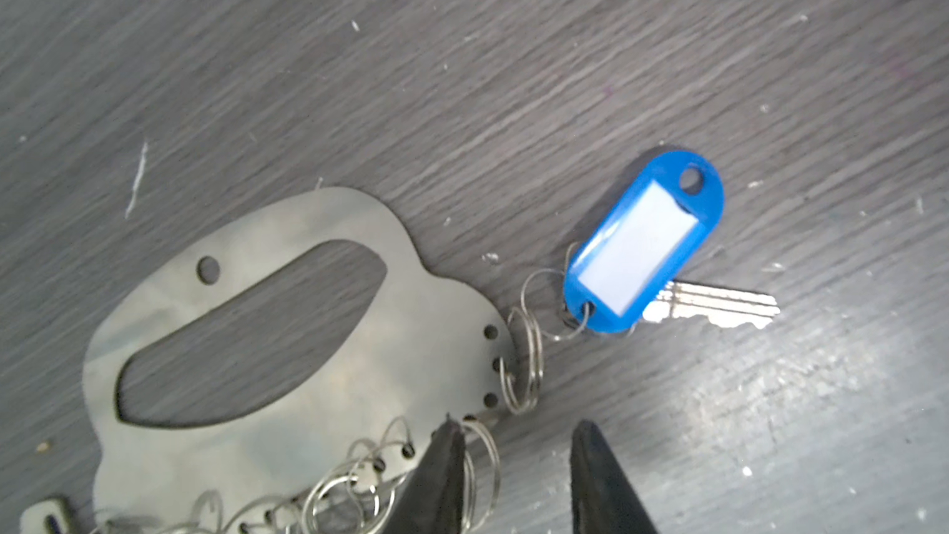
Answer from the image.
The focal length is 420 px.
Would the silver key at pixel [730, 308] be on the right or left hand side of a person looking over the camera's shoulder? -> right
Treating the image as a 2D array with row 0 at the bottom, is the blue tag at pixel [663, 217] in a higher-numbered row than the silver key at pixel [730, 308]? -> yes
